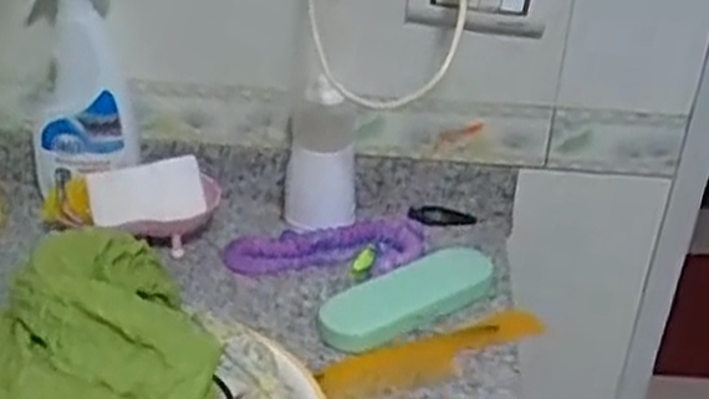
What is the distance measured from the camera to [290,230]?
899 millimetres

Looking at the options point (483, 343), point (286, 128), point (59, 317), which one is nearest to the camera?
point (59, 317)

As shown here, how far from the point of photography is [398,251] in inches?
35.18

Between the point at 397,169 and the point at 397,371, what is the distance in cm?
22.4

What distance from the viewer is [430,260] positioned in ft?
2.854

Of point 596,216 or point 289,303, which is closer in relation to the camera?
point 289,303

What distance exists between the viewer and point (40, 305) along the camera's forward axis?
1.785 ft

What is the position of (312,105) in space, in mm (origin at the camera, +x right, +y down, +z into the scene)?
(-37, -84, 868)

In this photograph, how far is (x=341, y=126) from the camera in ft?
2.958

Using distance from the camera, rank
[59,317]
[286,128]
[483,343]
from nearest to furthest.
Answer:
[59,317], [483,343], [286,128]

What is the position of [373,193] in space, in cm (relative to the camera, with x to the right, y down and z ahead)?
(1.8, -0.6, 94.0)

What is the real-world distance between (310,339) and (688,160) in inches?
15.54

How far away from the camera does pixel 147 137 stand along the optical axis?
3.073 feet

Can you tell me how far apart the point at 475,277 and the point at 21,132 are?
45.9cm

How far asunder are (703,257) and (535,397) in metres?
1.155

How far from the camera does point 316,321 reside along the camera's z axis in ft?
2.666

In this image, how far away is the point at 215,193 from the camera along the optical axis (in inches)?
35.97

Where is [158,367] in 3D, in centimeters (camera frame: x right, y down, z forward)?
(-10.6, 9.1, 52.3)

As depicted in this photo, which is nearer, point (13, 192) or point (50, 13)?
point (50, 13)

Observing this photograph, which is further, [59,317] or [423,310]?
[423,310]

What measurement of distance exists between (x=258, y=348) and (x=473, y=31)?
0.338 meters

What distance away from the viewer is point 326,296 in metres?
0.866

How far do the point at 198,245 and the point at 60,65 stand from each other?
209 millimetres
